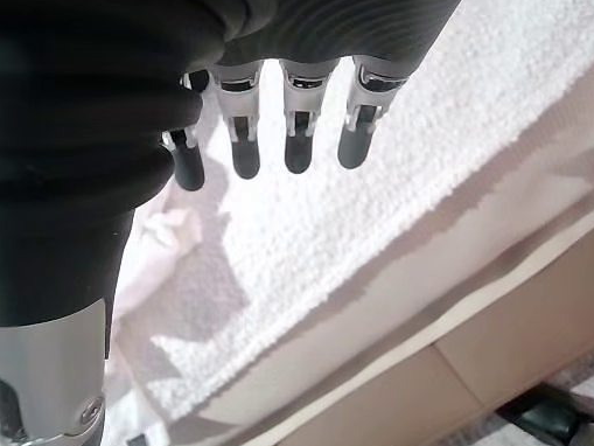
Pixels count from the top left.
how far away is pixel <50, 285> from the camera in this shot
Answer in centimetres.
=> roughly 5.2 centimetres
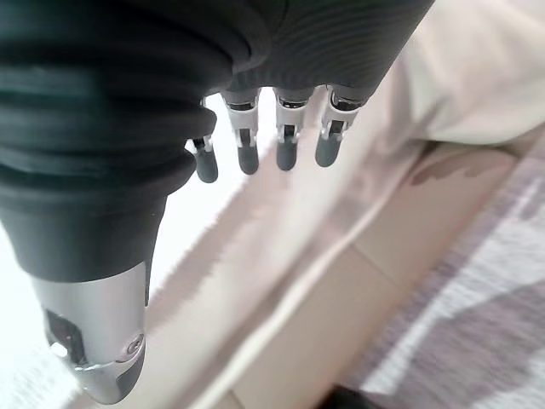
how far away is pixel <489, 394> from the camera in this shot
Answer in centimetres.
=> roughly 45.7 centimetres
